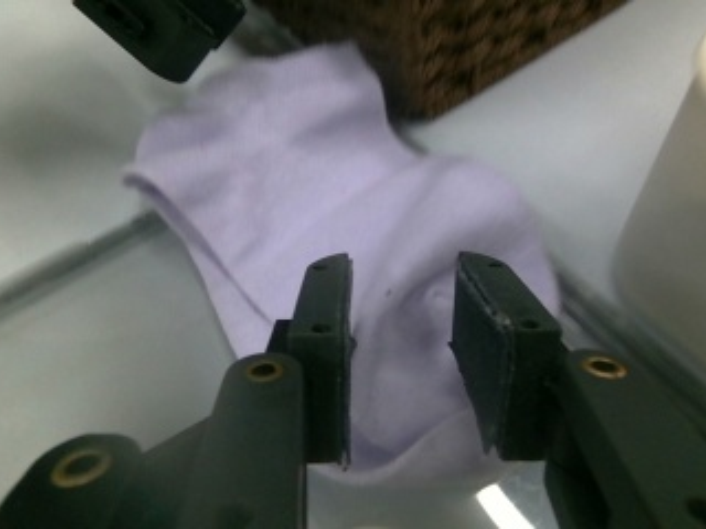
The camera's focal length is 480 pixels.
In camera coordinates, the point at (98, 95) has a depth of 23.8 centimetres.
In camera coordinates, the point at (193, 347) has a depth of 15.5 centimetres.
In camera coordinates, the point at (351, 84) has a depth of 17.5 centimetres.
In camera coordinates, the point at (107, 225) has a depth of 18.9 centimetres.
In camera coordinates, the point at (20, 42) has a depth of 27.5 centimetres.
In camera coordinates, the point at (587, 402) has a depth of 6.0 centimetres.
